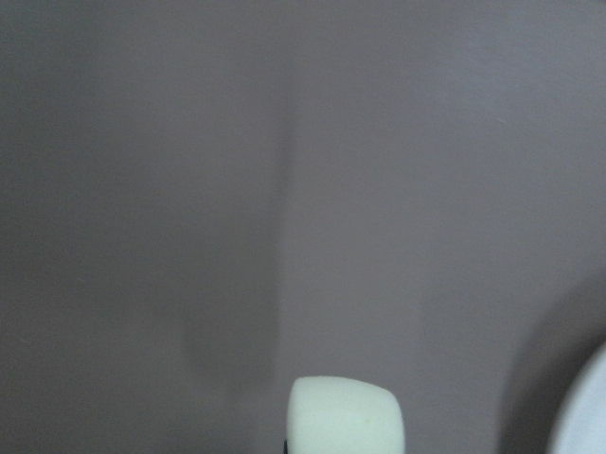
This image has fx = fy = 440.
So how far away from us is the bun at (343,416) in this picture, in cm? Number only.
11.3
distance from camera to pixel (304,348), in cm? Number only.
21.8
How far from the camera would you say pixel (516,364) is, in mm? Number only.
227
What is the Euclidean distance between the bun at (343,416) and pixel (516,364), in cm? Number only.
15.3
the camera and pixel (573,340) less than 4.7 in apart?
No.
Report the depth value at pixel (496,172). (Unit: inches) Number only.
9.3
